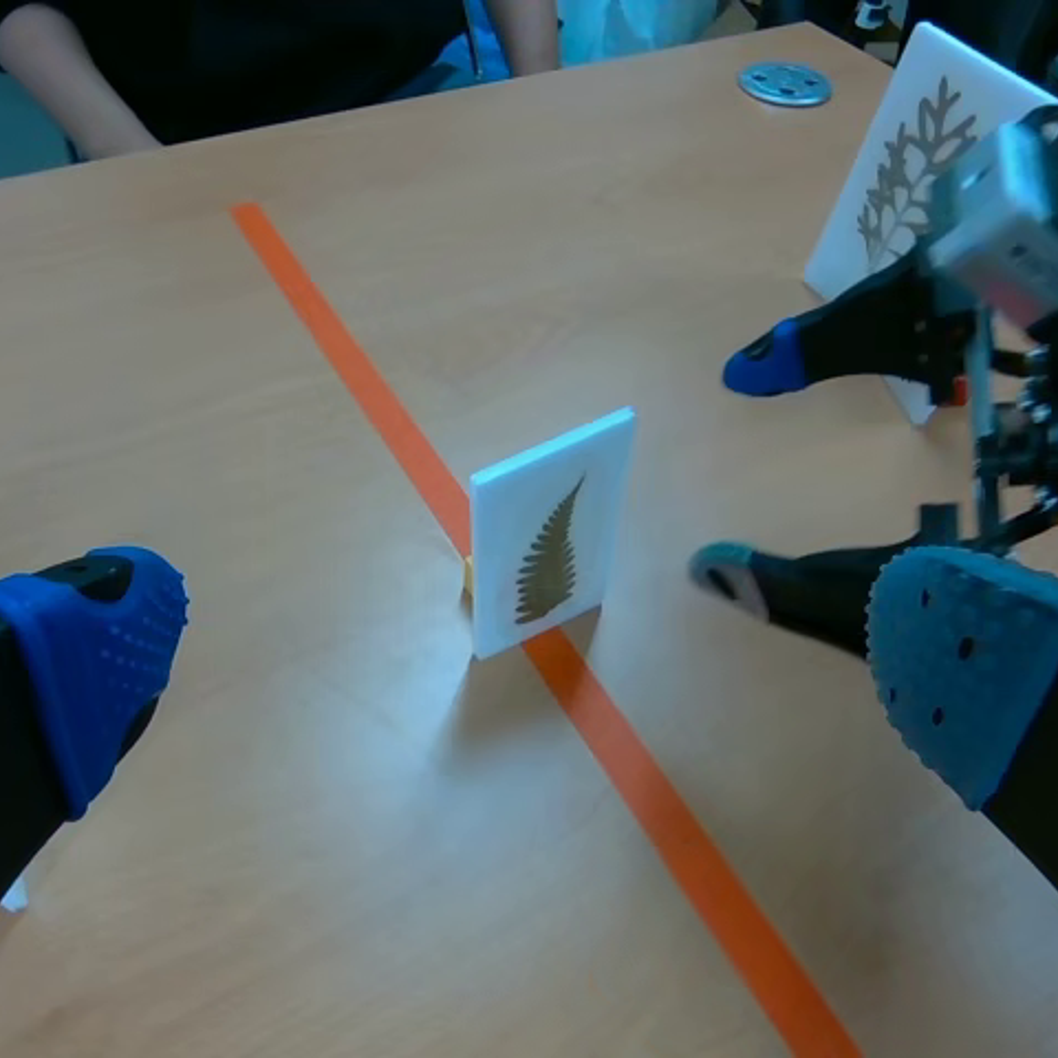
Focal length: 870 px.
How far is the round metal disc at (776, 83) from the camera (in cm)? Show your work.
Real size ≈ 7.1 cm
Opposite edges: (739, 78), (828, 90)
Size in the image = √((828 - 739)² + (90 - 78)²) = 90 px
Distance = focal length · real size / size in the image = 870 · 7.1 / 90 = 68.6 cm
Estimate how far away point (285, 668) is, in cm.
35.0
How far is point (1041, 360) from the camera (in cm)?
23.2
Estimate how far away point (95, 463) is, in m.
0.412
